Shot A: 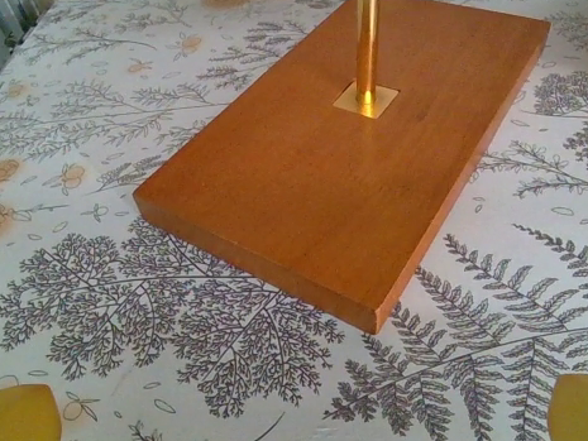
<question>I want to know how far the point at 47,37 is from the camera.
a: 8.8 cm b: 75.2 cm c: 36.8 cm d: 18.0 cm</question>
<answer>c</answer>
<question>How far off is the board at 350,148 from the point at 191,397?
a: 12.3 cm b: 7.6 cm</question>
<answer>a</answer>
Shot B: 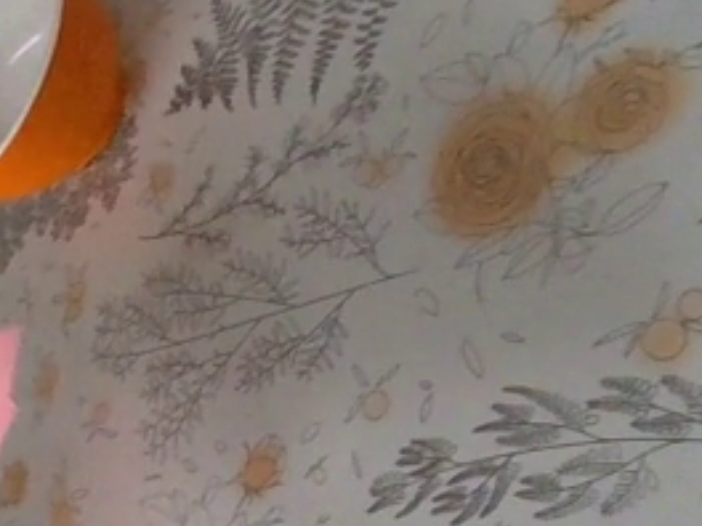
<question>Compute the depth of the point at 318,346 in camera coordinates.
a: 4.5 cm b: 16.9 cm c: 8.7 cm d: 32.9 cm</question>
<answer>d</answer>
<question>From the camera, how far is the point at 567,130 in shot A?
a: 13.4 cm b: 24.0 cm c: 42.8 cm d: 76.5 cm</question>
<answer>b</answer>
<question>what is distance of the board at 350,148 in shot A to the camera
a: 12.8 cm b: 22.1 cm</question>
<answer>b</answer>
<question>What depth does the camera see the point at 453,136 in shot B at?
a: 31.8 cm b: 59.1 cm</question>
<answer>a</answer>
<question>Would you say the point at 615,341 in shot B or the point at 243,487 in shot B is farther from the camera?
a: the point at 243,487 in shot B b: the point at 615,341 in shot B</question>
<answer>a</answer>
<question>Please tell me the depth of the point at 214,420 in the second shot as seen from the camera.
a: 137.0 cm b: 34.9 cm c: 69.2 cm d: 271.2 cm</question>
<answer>b</answer>
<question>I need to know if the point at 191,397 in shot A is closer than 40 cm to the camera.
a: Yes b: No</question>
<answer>a</answer>
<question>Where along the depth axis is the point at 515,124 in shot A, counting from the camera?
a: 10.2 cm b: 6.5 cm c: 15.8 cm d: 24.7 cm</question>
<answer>d</answer>
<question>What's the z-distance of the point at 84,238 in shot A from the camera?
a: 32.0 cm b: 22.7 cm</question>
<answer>b</answer>
